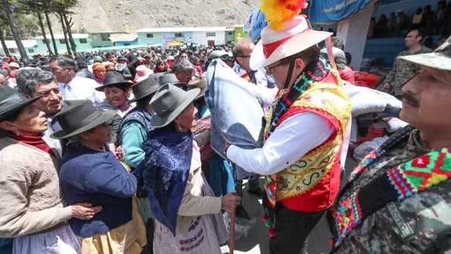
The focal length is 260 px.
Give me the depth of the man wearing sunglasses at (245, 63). ~8.0 ft
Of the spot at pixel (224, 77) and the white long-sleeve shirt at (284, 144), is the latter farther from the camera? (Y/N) N
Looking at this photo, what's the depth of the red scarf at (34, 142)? ~4.4 ft
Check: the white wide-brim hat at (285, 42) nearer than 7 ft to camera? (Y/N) Y
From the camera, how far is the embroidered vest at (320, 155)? ~3.9 ft
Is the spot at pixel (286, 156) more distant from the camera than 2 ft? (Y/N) Y
